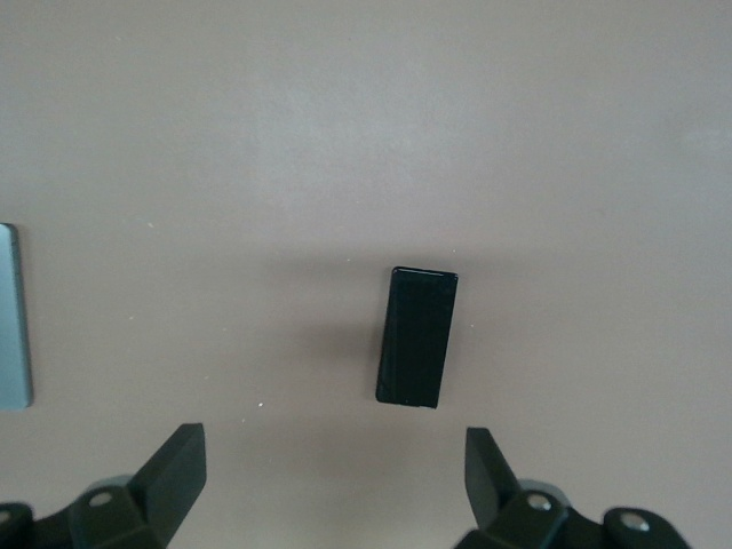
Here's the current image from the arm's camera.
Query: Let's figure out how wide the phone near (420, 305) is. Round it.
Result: It measures about 7 centimetres.
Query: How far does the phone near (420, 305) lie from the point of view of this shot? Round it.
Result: Close to 48 centimetres.
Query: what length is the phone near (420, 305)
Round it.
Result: Looks like 16 centimetres.
